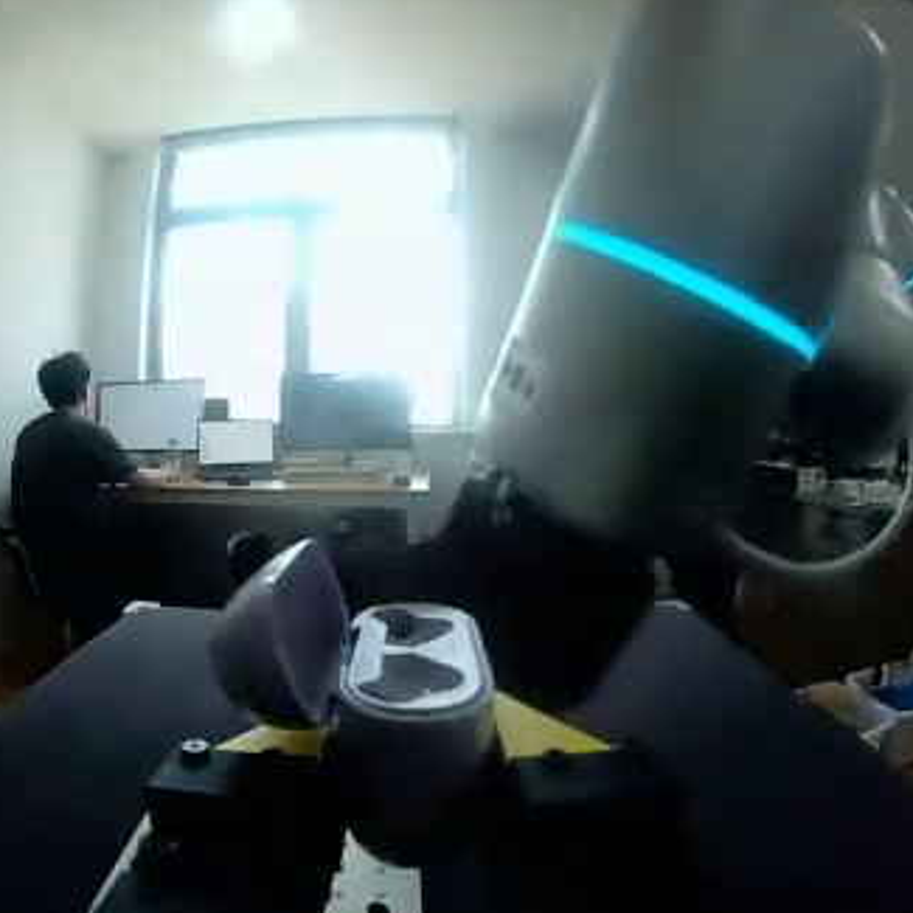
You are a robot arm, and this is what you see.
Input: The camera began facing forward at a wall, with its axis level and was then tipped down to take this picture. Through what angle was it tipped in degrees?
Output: 3 degrees
